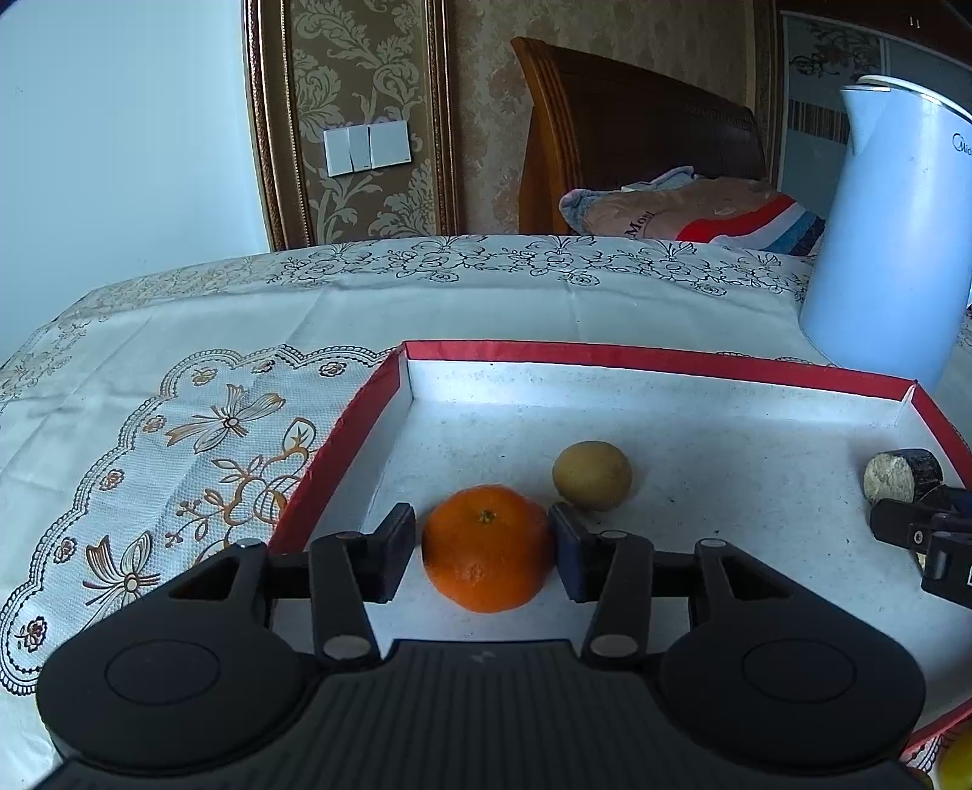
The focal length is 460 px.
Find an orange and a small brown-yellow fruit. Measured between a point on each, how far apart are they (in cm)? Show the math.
Orange: pixel (487, 544), depth ≈ 12.7 cm
Small brown-yellow fruit: pixel (592, 473), depth ≈ 16.7 cm
Gap in the image plane ≈ 4.3 cm
Depth gap = 16.7 − 12.7 = 4.0 cm
Distance = √(gap in the image plane² + depth gap²) = √(4.3² + 4.0²) = 5.9 cm
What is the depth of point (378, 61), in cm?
65.9
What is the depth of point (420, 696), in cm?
5.0
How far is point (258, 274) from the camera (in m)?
0.440
